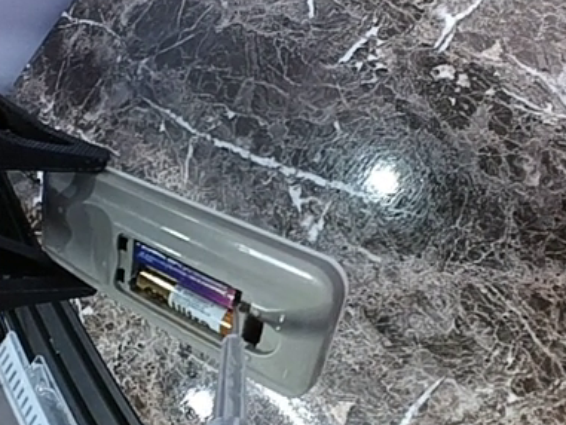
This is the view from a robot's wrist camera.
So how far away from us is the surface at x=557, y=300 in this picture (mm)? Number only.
250

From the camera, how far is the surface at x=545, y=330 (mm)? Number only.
249

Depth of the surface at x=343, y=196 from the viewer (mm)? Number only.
330

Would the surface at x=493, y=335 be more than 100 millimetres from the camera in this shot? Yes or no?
yes

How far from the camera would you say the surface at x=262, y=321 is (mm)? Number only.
150

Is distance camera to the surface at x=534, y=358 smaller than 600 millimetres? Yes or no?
yes

